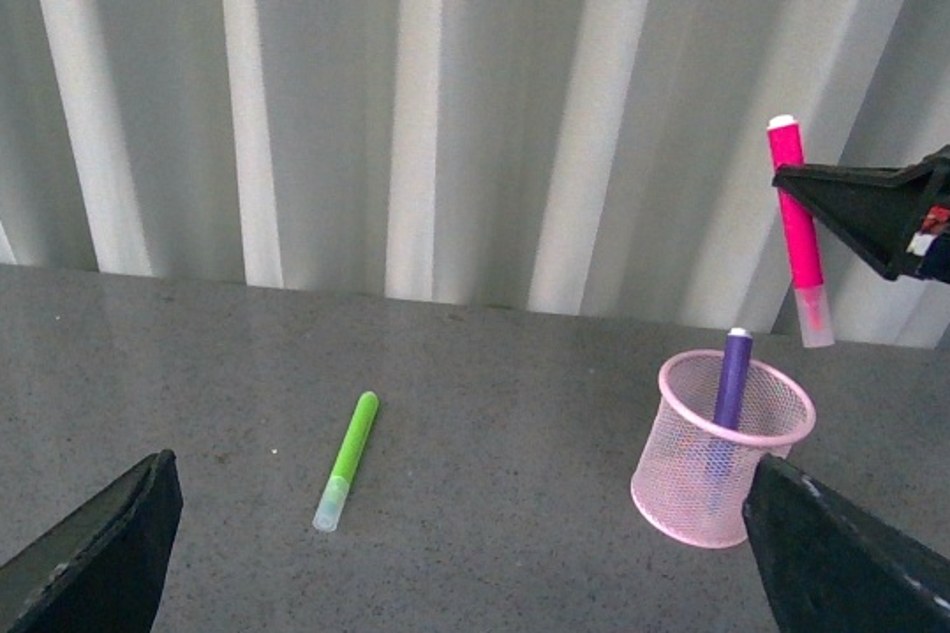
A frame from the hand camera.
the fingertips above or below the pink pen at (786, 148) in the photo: below
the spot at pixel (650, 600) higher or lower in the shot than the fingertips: lower
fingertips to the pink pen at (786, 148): 32.5 cm
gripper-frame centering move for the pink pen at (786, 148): 18.7 cm right, 2.4 cm down
